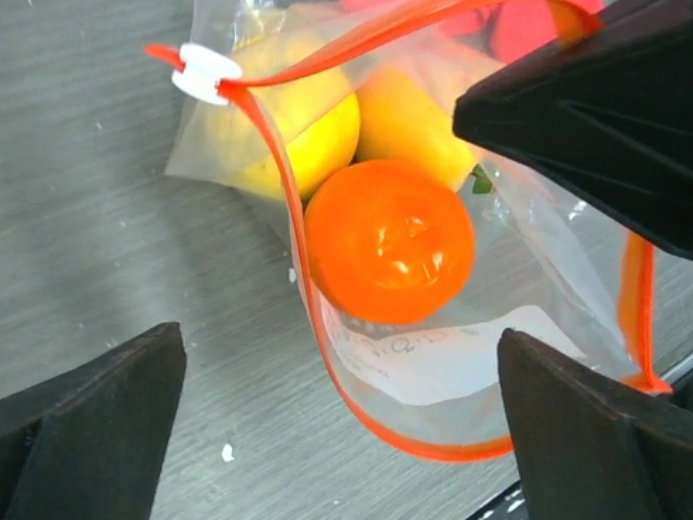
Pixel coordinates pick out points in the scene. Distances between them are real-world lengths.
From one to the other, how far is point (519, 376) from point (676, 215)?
0.063 meters

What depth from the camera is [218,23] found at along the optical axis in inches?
12.70

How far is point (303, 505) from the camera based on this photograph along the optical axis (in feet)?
1.027

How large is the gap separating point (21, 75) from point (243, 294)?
0.517ft

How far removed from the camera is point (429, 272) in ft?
0.845

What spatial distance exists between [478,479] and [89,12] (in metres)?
0.362

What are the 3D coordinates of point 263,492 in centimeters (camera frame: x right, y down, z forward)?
(-4.6, 13.0, 30.5)

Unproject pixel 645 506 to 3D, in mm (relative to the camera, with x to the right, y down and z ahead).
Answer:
(41, 33, 73)

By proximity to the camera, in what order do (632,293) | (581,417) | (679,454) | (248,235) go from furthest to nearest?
1. (248,235)
2. (632,293)
3. (581,417)
4. (679,454)

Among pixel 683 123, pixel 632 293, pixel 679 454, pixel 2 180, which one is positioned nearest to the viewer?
pixel 679 454

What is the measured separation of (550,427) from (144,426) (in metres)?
0.083

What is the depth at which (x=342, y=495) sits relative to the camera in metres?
0.323

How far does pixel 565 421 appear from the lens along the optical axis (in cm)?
10.1

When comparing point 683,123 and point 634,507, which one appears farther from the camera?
point 683,123

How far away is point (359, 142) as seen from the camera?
30.2 cm

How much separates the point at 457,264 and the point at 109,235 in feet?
0.583

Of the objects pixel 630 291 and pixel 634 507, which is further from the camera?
pixel 630 291

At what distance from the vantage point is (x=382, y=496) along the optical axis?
33.3 cm

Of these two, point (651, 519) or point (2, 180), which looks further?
point (2, 180)

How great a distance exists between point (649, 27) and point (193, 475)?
0.917 ft

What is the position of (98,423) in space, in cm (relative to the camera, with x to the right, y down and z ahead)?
(-4.3, 2.8, 9.5)

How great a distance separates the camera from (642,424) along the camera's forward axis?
0.264 ft

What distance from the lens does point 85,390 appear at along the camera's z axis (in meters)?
0.096
